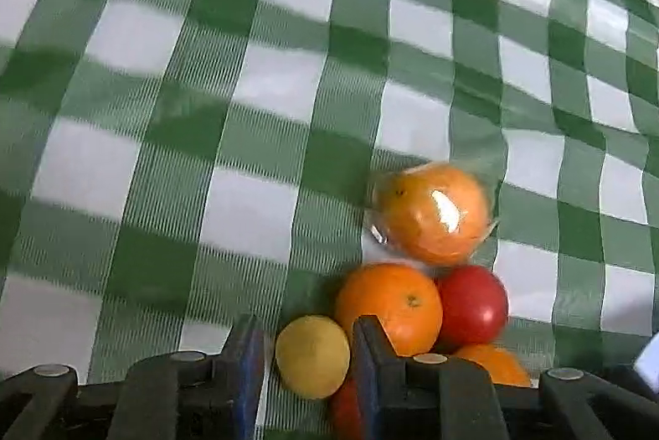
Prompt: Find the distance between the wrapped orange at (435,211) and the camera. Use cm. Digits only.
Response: 21.8

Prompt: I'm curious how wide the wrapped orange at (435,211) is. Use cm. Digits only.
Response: 4.2

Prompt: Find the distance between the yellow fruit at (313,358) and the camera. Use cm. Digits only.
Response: 19.4

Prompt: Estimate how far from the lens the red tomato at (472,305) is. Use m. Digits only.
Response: 0.221

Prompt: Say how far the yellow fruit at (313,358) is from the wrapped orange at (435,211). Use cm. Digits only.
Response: 6.7

